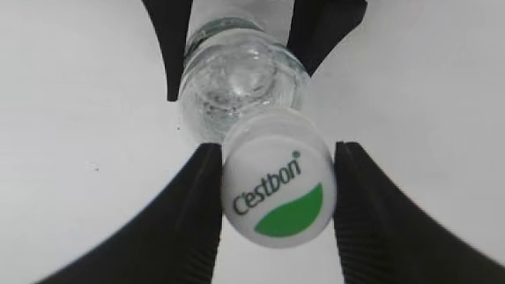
From the image, the width of the white cap near (278, 190) is estimated at 2.8cm.
The range from the camera to the white cap near (278, 190) is 10.5cm.
